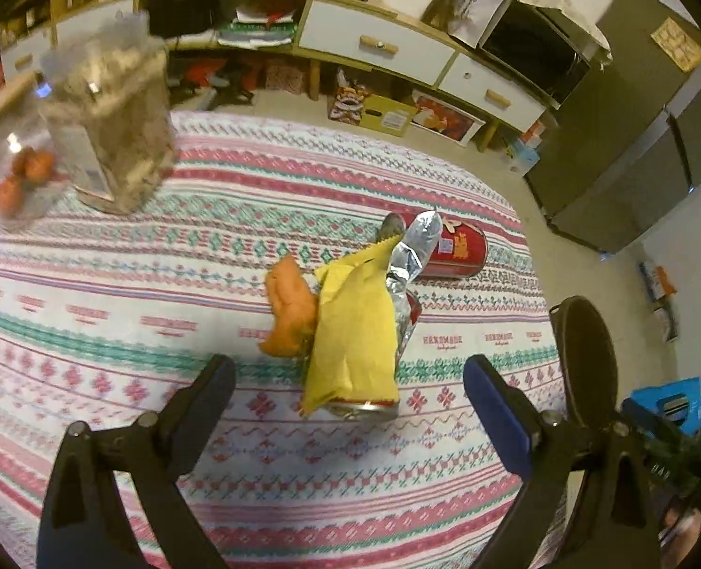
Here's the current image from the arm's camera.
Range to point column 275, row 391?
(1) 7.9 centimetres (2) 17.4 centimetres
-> 2
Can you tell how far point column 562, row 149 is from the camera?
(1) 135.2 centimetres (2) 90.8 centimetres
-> 2
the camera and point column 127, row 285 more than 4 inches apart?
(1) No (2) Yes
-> 2
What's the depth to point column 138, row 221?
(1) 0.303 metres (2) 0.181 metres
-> 2
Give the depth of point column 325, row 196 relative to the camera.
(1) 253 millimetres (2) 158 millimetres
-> 1
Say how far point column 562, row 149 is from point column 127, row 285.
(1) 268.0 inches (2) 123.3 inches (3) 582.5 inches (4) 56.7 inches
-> 4
